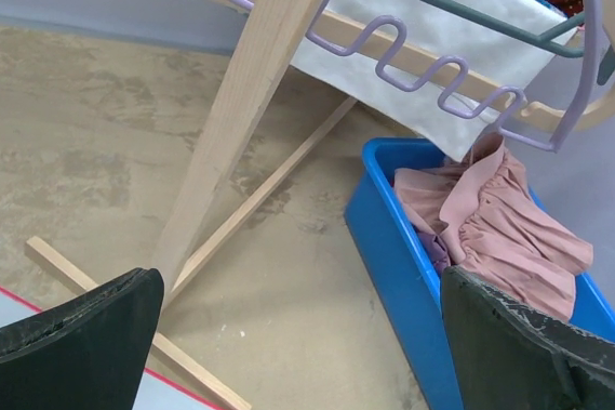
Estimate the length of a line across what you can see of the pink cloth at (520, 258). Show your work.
Real size ≈ 25.2 cm
Opposite edges: (444, 165), (569, 317)
Size in pixels = √((569 - 444)² + (317 - 165)²) = 197 px
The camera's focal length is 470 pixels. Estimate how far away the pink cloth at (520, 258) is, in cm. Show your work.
Depth = focal length · real size / size in pixels = 470 · 25.2 / 197 = 60.1 cm
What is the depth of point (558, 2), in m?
0.592
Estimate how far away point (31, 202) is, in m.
0.488
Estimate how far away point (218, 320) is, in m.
0.508
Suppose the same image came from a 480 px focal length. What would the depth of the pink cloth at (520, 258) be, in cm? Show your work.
Depth = focal length · real size / size in pixels = 480 · 25.2 / 197 = 61.4 cm
